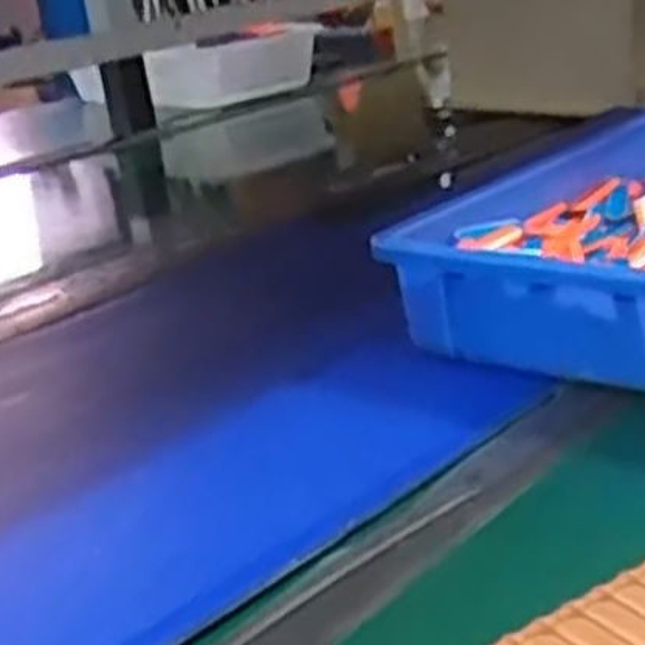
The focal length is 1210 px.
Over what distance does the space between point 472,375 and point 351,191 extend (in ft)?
1.789

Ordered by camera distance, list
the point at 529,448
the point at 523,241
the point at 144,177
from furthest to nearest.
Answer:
the point at 144,177 > the point at 523,241 > the point at 529,448

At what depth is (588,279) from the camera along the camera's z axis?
64.2 cm

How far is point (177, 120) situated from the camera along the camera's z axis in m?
1.671

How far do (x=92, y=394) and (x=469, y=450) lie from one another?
0.256 m

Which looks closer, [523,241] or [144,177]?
[523,241]

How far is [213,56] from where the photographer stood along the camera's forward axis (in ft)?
5.318

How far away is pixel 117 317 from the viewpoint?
2.953 ft

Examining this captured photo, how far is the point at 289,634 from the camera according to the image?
0.495 metres

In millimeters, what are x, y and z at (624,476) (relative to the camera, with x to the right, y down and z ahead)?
(146, 75, 571)

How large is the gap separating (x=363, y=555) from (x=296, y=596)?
3.5 cm

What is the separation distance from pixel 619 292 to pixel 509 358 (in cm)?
9.7

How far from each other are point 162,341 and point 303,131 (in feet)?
3.348

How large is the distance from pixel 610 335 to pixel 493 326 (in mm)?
76

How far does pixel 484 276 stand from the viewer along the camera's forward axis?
68.9 cm

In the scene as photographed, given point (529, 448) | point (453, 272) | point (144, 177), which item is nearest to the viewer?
point (529, 448)

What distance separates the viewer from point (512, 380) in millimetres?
702

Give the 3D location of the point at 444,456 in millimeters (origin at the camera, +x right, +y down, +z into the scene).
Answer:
(64, 71, 634)

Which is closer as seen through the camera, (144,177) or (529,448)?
(529,448)

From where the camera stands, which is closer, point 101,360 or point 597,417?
point 597,417

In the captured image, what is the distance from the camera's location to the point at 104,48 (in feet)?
4.931

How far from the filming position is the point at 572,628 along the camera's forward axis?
0.449 meters

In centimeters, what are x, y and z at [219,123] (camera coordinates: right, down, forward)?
(-13.8, -27.2, 170.3)
